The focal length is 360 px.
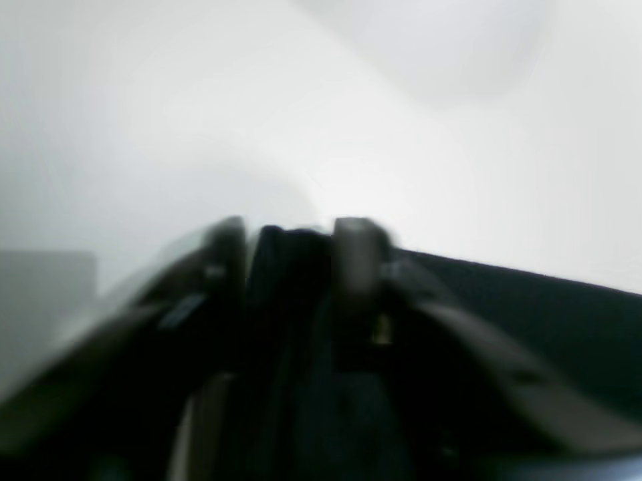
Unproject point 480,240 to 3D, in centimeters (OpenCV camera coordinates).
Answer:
(6.1, 0.0, 14.4)

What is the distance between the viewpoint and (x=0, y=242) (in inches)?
4.04

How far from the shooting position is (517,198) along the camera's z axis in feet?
0.486

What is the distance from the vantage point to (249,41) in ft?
0.397

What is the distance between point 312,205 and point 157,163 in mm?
53

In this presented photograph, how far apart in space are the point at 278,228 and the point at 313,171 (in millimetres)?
24

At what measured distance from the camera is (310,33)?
12.6 centimetres

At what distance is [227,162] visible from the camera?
11.9 cm

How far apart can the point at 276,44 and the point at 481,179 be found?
0.090 meters

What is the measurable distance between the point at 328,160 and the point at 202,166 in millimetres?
43

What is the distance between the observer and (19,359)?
10.4 centimetres

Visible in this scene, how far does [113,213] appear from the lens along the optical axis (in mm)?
111

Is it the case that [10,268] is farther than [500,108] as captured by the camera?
No

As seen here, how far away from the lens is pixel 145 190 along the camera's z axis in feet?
0.371

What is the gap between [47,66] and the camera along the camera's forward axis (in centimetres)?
10.6

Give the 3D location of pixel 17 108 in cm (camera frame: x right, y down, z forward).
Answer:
(-9.3, -4.1, 10.5)

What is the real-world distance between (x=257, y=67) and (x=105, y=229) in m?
0.073

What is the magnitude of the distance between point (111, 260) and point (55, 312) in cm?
2.3

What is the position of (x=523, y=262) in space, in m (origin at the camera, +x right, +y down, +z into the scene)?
(0.078, 0.009, 0.146)

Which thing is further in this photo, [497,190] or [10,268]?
[497,190]
